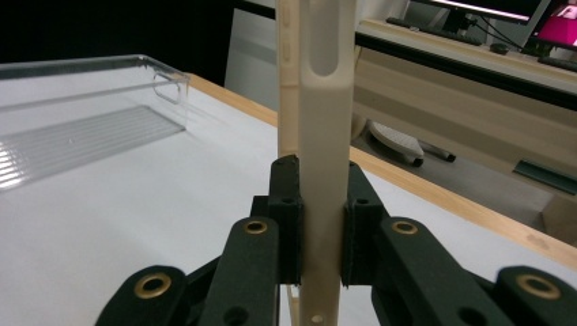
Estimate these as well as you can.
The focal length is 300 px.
Q1. Distance of the case seen at column 324, row 102 from the lens in millimeters? A rough figure will do.
A1. 67 mm.

Q2. How distant is the case seen at column 324, row 102 from the surface at column 319, row 110 in millimeters? A rough figure will do.
A2. 2 mm.

Q3. Range to the surface at column 109, row 197 in millimeters? A rough figure will do.
A3. 271 mm.

Q4. How far does the surface at column 319, row 110 lie from the point of view of this shot in millimeters? A rough figure will do.
A4. 67 mm.

Q5. Find the depth of the surface at column 366, row 250. [millimeters] A rough figure will do.
A5. 78 mm.

